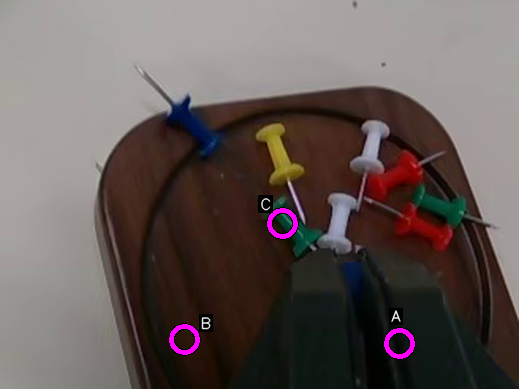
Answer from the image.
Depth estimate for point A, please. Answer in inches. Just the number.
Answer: 2.7
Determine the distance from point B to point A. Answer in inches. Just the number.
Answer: 2.7
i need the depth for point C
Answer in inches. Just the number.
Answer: 5.6
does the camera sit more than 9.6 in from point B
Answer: no
